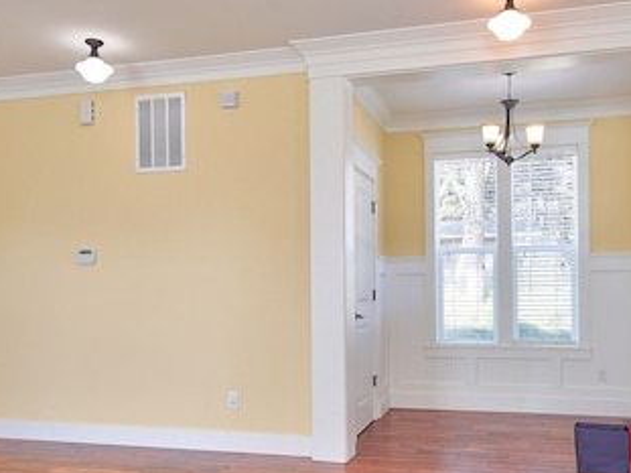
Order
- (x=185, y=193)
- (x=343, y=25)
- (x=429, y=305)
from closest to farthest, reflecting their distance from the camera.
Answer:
(x=343, y=25) < (x=185, y=193) < (x=429, y=305)

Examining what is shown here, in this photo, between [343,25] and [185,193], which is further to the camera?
[185,193]

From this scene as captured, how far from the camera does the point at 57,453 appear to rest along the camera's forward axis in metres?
4.47

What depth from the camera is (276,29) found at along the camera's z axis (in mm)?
4056

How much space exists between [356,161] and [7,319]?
300 cm

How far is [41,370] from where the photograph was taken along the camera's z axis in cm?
492

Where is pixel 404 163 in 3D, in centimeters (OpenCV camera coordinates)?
(88, -69, 615)

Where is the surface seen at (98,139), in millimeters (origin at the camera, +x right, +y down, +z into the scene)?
(-1622, -715, 4921)

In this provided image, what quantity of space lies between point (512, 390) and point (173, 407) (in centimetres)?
305

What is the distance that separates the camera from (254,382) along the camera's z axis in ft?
14.5

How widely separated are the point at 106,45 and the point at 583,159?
4015mm

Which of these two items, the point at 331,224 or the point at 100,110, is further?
the point at 100,110

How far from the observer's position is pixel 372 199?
5.53 meters

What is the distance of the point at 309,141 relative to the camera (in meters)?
4.36

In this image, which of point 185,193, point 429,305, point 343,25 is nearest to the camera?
point 343,25

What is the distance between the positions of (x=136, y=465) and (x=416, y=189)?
139 inches

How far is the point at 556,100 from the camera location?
5591 millimetres

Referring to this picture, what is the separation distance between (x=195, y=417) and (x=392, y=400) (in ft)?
7.11

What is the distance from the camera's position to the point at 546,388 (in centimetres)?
556

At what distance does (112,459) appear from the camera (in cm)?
428

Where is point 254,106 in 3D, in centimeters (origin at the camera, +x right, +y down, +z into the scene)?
(-42, -90, 456)

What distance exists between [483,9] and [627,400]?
3652mm

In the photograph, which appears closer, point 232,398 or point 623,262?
point 232,398
